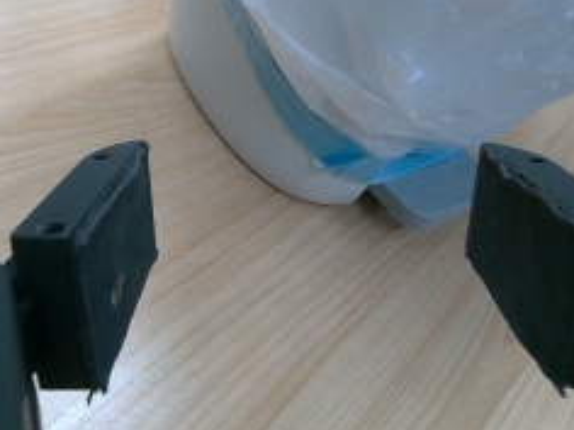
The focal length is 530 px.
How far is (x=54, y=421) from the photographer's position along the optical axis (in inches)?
7.02

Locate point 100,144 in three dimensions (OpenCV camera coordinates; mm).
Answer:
(-91, -35, 256)

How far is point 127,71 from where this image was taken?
0.960ft

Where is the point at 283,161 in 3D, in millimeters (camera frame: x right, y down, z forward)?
(-2, -26, 257)

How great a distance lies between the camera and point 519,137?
38.5 cm

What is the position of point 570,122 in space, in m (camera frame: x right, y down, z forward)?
(0.229, -0.075, 0.426)

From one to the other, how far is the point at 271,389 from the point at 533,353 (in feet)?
0.448

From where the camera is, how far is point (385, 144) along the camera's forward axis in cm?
22.2

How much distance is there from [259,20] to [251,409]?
5.62 inches

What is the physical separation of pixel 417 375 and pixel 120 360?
12.5cm

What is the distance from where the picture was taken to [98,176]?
9.1 cm

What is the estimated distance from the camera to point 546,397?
0.822 feet

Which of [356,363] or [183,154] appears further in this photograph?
[183,154]

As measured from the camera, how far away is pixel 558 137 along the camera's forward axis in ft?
1.328

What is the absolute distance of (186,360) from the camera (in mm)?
206

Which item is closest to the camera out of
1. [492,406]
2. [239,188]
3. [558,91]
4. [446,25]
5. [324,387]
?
[446,25]

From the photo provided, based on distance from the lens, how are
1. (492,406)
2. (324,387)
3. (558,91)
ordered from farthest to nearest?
1. (492,406)
2. (324,387)
3. (558,91)

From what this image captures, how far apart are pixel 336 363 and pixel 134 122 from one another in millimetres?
155

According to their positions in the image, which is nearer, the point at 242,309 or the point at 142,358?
the point at 142,358

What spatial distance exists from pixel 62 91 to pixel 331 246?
160 mm

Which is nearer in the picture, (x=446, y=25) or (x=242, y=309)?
(x=446, y=25)

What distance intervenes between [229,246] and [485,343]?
0.132m

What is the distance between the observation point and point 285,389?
0.212 metres
